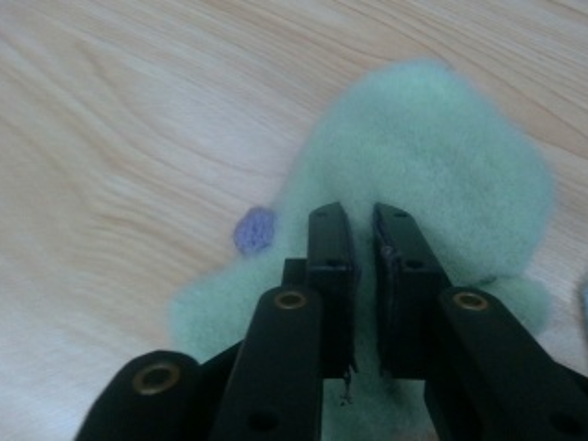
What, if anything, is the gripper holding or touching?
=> Possibly the pale green fabric
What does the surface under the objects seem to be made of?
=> It seems to be made of wood or a wood-grain laminate.
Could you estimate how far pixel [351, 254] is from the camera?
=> 8.0 centimeters.
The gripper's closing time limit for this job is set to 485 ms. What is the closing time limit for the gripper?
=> 485 ms
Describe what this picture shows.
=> A black two-fingered gripper is positioned over a soft pale green fabric item with a small purple piece beside it, on a light wood-grain surface.
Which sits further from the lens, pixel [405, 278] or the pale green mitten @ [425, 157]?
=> The pale green mitten @ [425, 157].
